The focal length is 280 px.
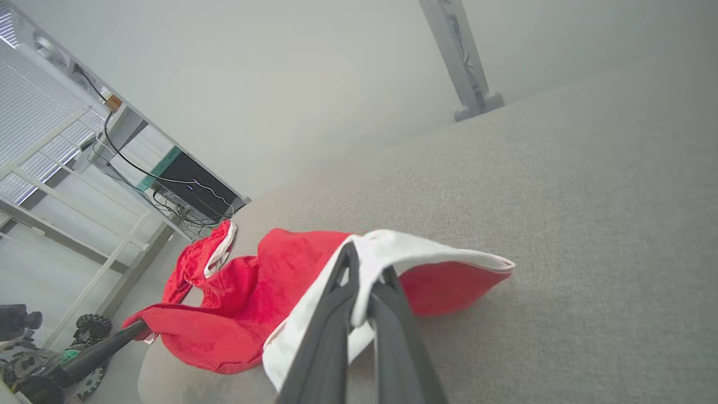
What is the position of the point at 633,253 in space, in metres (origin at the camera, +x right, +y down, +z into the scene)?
(0.192, 0.020, 0.189)

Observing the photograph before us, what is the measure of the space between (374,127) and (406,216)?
496 millimetres

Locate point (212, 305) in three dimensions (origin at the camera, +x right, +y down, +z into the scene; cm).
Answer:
(-18.6, 10.2, 34.6)

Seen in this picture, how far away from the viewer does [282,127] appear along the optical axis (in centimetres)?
82.8

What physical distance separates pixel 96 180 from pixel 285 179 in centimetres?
185.9

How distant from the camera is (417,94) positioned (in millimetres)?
660

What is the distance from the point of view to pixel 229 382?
0.35m

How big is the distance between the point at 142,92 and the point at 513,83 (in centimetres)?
105.9

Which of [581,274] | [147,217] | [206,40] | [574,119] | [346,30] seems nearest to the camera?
[581,274]

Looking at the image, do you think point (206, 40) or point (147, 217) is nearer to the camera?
point (206, 40)

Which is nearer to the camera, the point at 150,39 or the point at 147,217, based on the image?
the point at 150,39

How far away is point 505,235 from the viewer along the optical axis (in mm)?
247

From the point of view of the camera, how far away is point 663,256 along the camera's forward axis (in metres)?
0.18

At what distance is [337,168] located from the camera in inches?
21.27

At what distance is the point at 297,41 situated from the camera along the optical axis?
62.7 cm

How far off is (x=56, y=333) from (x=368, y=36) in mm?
2472

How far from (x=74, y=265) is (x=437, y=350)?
255.3 cm

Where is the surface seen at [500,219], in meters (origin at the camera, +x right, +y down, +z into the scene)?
(0.131, -0.005, 0.260)

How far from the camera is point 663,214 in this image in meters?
0.19

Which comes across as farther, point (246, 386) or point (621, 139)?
point (246, 386)

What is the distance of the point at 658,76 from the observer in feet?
0.88

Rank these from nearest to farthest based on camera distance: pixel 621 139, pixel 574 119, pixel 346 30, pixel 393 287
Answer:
1. pixel 393 287
2. pixel 621 139
3. pixel 574 119
4. pixel 346 30

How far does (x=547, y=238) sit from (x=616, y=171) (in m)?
0.09
